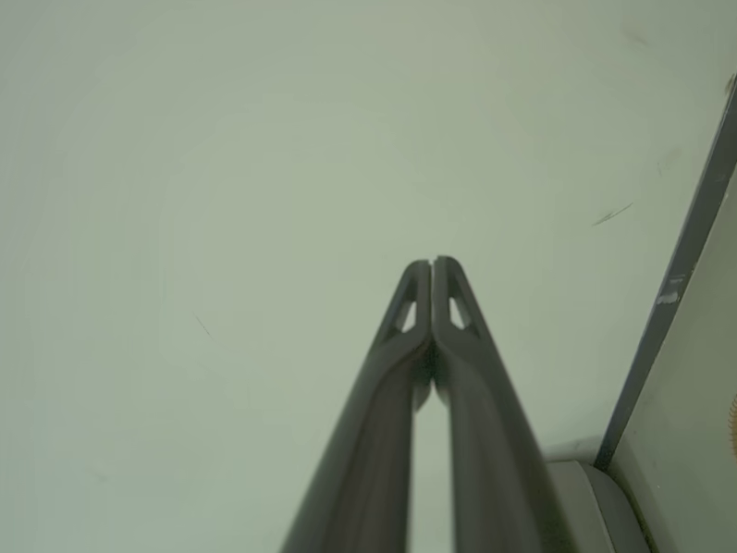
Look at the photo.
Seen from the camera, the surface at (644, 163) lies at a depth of 588 mm.
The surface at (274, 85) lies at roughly 481 mm from the camera.
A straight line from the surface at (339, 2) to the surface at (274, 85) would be 106 mm long.
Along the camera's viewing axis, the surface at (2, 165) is 493 mm out.
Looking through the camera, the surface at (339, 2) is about 432 mm away.
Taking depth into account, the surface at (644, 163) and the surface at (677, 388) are 406 mm apart.
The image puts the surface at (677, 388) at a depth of 743 mm.
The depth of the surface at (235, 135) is 506 mm.
